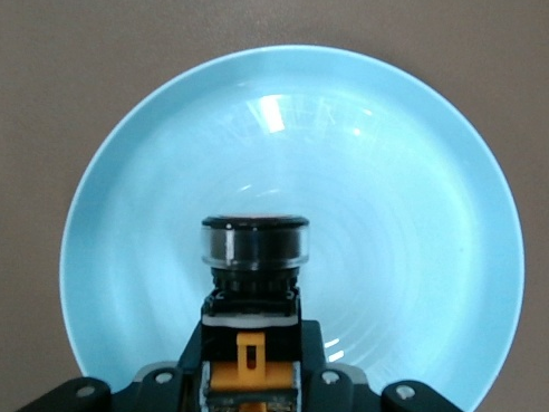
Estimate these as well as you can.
Please tell me the depth of the switch at <253, 291> as seen from the camera. (Unit: millimeters) Roughly is fine.
=> 134 mm.
Is the gap between the camera and the point at <159, 342> smaller than 80 mm?
=> No.
distance from camera to the point at <237, 171>? (Unit: millimeters) Roughly is fine.
=> 185 mm.
I want to know how far the switch at <253, 291> is from the point at <435, 15>. (Unit: millimeters) Roughly is fine.
=> 142 mm.
